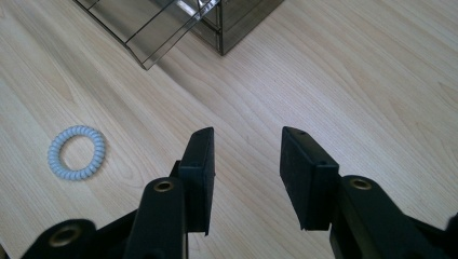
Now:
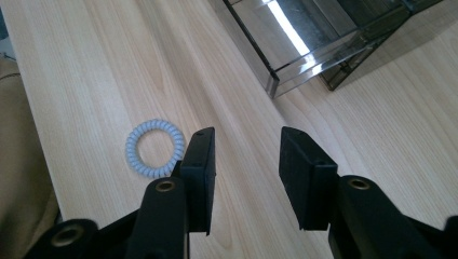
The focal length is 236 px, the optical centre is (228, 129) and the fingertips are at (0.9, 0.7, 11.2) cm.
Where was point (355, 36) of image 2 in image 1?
out of view
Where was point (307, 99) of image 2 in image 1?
[203, 68]
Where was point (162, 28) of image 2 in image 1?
[58, 47]
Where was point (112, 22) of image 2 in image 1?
[8, 54]
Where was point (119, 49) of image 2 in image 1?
[21, 76]
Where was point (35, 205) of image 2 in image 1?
out of view
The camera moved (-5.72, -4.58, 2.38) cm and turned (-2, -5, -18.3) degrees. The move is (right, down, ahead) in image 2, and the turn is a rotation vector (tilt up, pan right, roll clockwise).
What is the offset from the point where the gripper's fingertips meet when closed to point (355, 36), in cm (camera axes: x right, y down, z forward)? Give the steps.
In image 1: out of view, so can't triangulate
Depth ~ 14.2 cm
Right of the camera ~ 7.8 cm
Down from the camera ~ -5.7 cm
Offset = (right, down, depth) - fingertips = (7.8, -5.7, 14.2) - (0.9, 0.7, 11.2) = (6.9, -6.4, 3.0) cm
Would the fingertips close on that exact spot? no
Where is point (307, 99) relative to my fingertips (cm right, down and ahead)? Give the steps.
In image 1: (203, 68)
Lens distortion: small
Without the rotation = (203, 68) rotated by (2, 5, 18.3) degrees = (245, 58)
Parallax in x = 245 - 307 = -62 px
Pixels from centre = 245 - 228 = 17 px
Depth = (focal length * move right - pixels from centre * move ahead) / parallax = (236 * (-5.72) - 17 * 2.38) / (-62) = (-1349.92 - 40.46) / (-62) = -1390.38 / (-62) = 22.4 cm
Right of the camera = (x - centre x) * depth / focal length = (307 - 228) * 22.4 / 236 = 7.5 cm
Down from the camera = (y - centre y) * depth / focal length = (99 - 129) * 22.4 / 236 = -2.8 cm
Offset = (right, down, depth) - fingertips = (7.5, -2.8, 22.4) - (0.9, 0.7, 11.2) = (6.6, -3.5, 11.2) cm
Would the fingertips close on that exact spot? no
